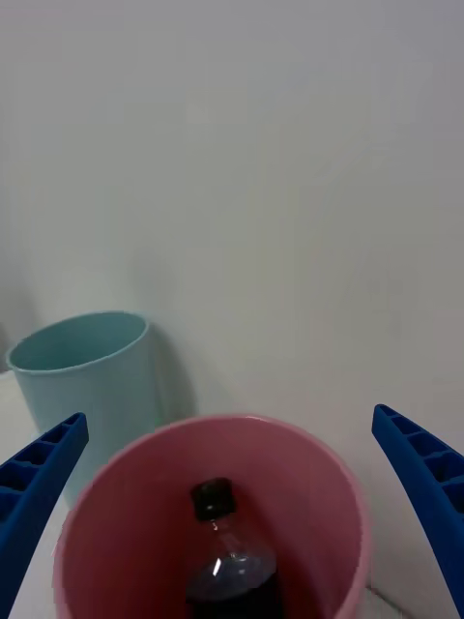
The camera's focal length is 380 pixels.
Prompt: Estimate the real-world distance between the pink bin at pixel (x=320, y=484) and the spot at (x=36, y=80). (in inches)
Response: 23.8 inches.

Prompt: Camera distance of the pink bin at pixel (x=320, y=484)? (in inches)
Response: 9.5 inches.

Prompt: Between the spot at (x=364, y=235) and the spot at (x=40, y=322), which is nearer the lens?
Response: The spot at (x=364, y=235).

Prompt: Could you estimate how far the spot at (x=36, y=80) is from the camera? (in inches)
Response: 20.3 inches.

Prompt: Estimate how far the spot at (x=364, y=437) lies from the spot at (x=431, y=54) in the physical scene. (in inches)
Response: 10.6 inches.

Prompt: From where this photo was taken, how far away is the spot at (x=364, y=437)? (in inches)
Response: 12.5 inches.

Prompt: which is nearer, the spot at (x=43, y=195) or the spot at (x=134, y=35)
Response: The spot at (x=134, y=35).

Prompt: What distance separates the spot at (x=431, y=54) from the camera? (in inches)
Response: 7.8 inches.

